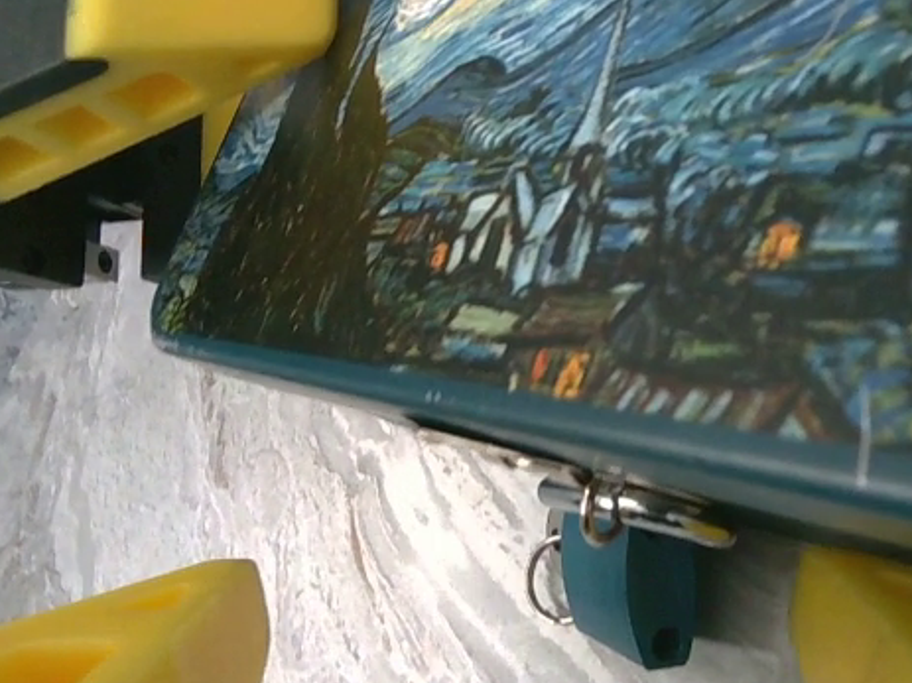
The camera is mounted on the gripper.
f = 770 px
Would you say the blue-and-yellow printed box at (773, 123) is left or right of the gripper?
right

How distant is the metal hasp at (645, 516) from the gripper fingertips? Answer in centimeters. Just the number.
1.8

